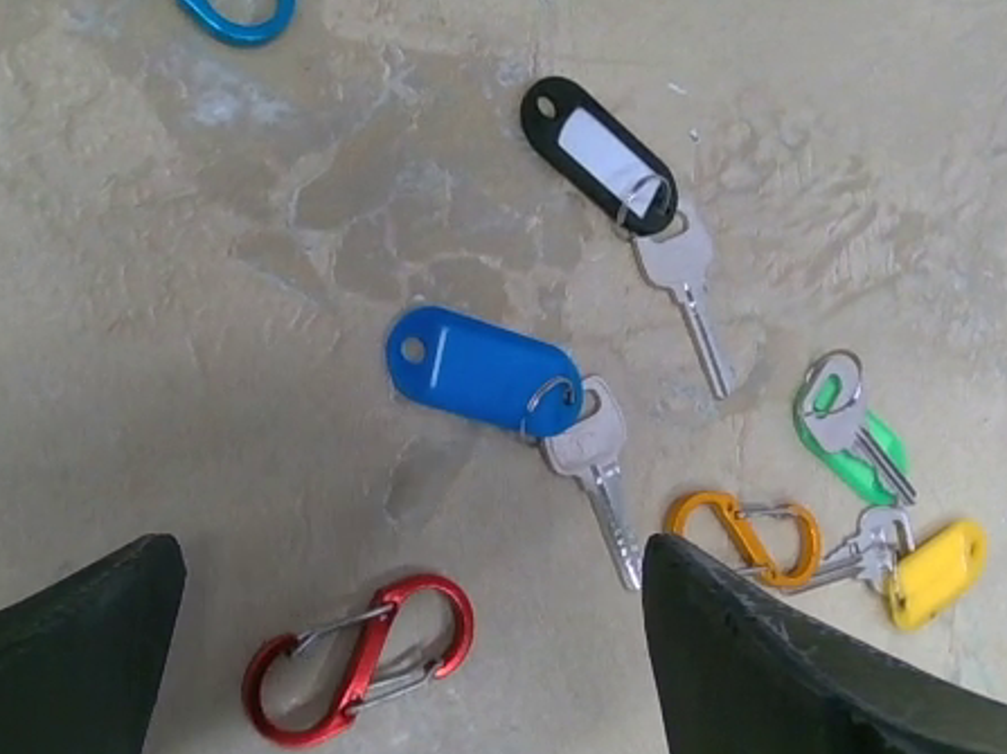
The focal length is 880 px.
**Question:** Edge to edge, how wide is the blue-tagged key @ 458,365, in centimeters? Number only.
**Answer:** 2.2

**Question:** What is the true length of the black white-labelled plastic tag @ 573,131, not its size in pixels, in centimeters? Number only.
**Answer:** 4.8

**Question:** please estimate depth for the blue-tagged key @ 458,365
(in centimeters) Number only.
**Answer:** 19.4

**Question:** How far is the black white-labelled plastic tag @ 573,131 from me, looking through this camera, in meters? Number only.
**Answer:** 0.213

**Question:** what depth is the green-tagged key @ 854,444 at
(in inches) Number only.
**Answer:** 9.8

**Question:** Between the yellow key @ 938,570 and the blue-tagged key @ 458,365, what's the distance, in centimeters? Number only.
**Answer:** 16.7

